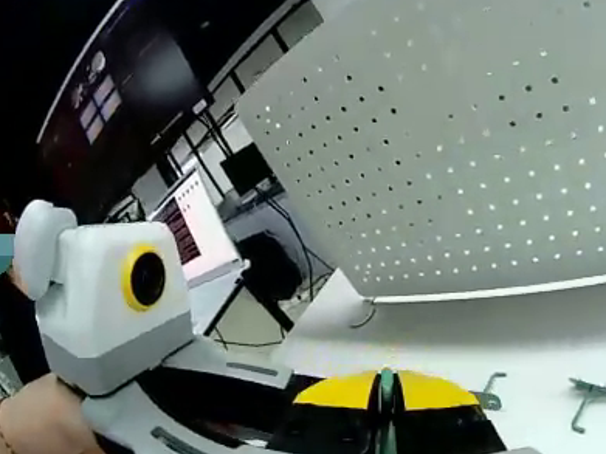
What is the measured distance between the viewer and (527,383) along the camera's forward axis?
0.745ft

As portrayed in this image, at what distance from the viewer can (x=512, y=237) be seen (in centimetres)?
29.1

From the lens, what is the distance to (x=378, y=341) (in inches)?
16.83

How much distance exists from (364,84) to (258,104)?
16.4 centimetres

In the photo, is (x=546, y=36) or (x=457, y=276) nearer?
(x=546, y=36)

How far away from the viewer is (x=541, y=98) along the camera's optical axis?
197mm

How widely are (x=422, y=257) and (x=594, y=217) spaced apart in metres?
0.22

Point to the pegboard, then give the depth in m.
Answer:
[566,101], 0.184 m

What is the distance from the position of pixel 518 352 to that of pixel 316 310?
1.298ft

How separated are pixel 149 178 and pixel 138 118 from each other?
4635 mm

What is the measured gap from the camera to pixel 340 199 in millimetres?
417

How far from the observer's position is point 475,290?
1.203ft

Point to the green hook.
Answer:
(383, 426)

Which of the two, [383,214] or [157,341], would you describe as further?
[383,214]

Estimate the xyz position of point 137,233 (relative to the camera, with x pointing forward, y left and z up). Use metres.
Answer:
(0.126, 0.071, -0.003)

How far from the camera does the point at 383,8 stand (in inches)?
9.34

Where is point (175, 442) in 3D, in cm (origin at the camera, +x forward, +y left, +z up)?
(9.2, 5.0, -7.5)

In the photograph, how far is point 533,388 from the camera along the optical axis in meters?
0.22

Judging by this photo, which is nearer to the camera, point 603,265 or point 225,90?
point 603,265
